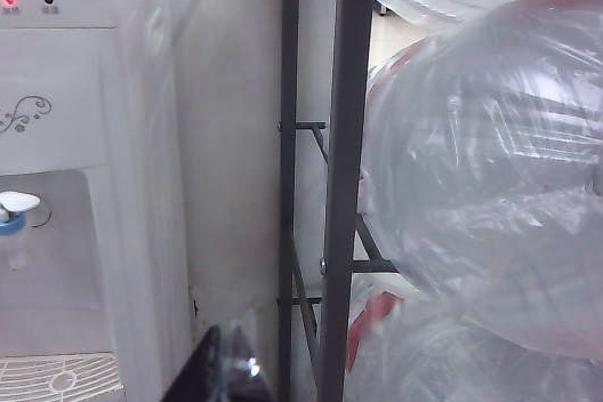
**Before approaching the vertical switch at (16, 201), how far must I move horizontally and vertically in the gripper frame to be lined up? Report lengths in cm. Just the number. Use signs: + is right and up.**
-17.7, -15.8

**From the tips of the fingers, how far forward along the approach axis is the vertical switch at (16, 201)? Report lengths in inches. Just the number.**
8.8

